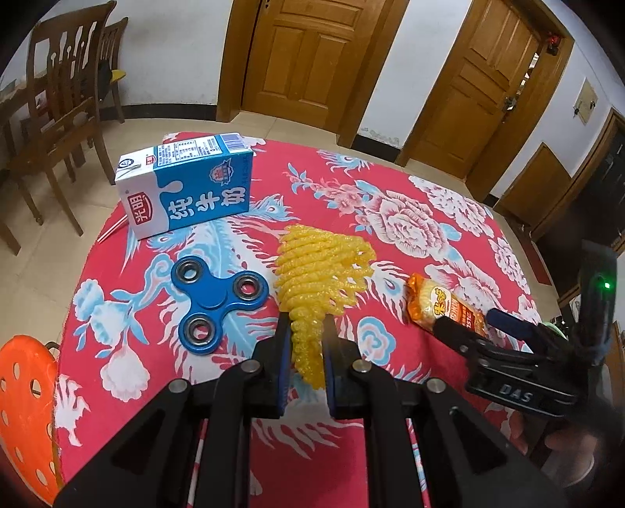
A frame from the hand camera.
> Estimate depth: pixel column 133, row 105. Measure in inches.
About 48.2 in
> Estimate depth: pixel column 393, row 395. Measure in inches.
About 2.4 in
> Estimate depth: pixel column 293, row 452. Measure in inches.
About 4.3 in
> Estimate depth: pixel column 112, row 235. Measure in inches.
About 6.3 in
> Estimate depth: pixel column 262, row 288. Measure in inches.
About 6.4 in
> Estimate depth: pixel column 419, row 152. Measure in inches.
About 68.8 in
